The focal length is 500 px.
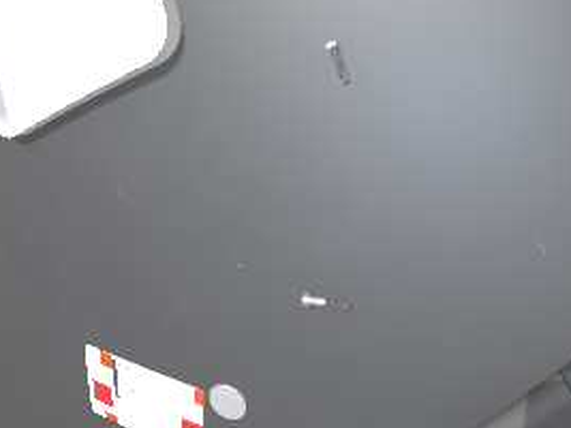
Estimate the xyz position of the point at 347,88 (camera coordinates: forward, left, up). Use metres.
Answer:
(0.194, -0.024, 0.050)

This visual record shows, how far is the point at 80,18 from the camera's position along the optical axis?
22.8 centimetres

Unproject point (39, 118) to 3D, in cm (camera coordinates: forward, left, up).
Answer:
(24.2, 12.9, 5.3)

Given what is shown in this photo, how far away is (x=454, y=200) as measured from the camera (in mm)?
188

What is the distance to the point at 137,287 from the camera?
0.846 ft

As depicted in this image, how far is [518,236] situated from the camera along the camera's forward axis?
0.181m

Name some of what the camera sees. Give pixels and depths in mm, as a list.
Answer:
- tray (73, 13): 229 mm
- card (146, 401): 278 mm
- bolt (323, 302): 214 mm
- coin (227, 401): 252 mm
- marker (512, 422): 184 mm

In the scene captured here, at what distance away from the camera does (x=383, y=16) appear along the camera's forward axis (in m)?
0.181

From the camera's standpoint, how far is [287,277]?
223 mm

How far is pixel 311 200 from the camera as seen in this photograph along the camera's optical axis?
210 mm

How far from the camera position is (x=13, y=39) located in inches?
9.78
